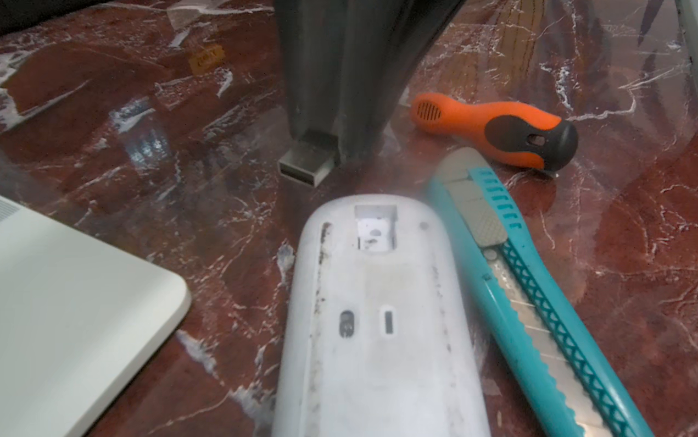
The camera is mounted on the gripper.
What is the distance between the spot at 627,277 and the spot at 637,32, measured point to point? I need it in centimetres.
26.3
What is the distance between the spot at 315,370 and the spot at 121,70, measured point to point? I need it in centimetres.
27.1
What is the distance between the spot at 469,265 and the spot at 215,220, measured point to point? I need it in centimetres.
11.1
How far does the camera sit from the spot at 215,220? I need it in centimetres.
16.9
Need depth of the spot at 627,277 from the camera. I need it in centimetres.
13.3
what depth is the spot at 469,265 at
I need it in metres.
0.127
